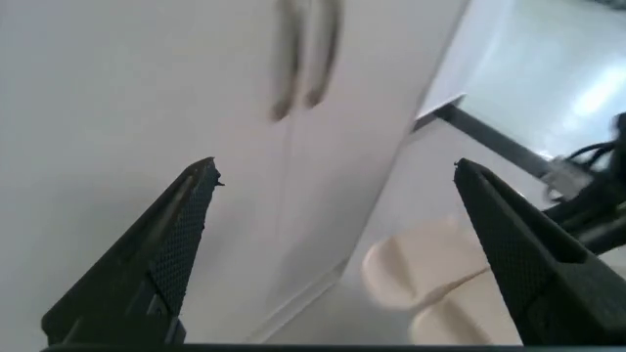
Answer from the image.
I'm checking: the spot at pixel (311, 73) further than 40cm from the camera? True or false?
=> False.
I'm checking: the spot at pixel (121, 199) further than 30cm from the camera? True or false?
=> False.
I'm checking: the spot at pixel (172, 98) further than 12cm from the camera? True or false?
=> True.
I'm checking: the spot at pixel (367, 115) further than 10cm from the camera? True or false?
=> True.
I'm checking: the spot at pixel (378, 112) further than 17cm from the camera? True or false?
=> True.
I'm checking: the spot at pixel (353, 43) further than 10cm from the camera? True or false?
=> True.
